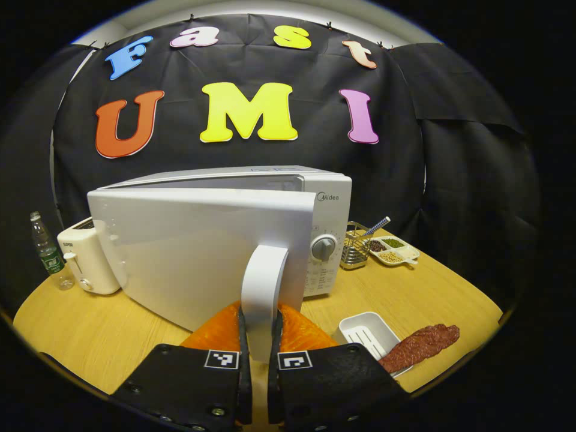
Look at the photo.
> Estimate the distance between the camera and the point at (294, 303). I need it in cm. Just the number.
12.9
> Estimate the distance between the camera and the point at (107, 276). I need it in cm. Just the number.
22.7
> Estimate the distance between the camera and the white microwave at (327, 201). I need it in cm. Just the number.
24.7
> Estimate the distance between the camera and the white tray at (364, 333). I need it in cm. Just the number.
21.7
